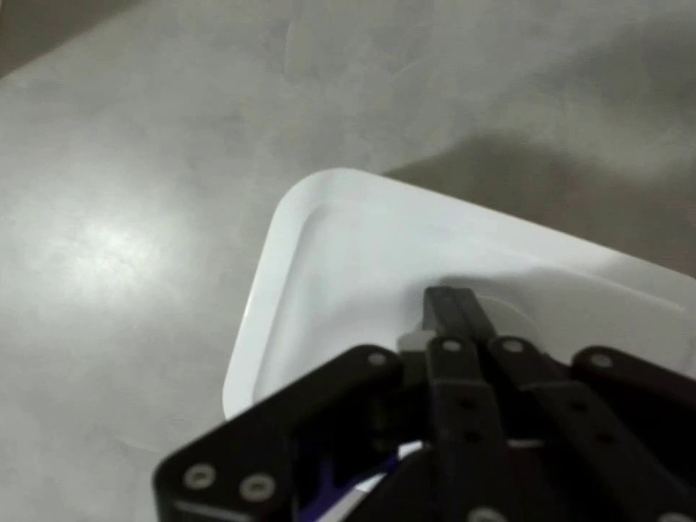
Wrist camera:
Depth of the lid near (358,240) from the viewer (centimeters)? Just the number. 17.3
Depth of the surface at (565,133) from the viewer (centimeters)? Just the number. 32.6
Depth of the surface at (653,348) from the viewer (centimeters)? Just the number. 17.1
Depth of the surface at (676,498) from the viewer (centimeters)? Just the number. 7.2
Depth of the surface at (490,51) from the viewer (centimeters)? Just the number. 31.9
Depth of the surface at (209,444) from the viewer (centimeters)? Just the number. 9.3
